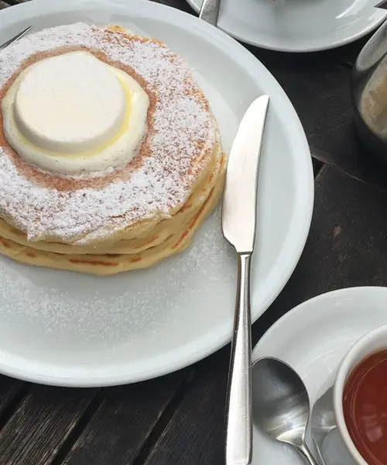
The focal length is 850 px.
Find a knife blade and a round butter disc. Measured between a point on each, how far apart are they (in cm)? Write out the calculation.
Knife blade: at (244, 179), depth ≈ 53.1 cm
Round butter disc: at (69, 103), depth ≈ 49.5 cm
Offset in the image plane ≈ 11.2 cm
Depth offset = 53.1 - 49.5 = 3.6 cm
Distance = √(offset in the image plane² + depth offset²) = √(11.2² + 3.6²) = 11.8 cm
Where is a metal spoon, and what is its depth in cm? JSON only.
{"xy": [281, 404], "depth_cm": 46.6}
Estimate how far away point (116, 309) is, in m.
0.50
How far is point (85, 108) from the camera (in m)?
0.49
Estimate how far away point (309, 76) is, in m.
0.61
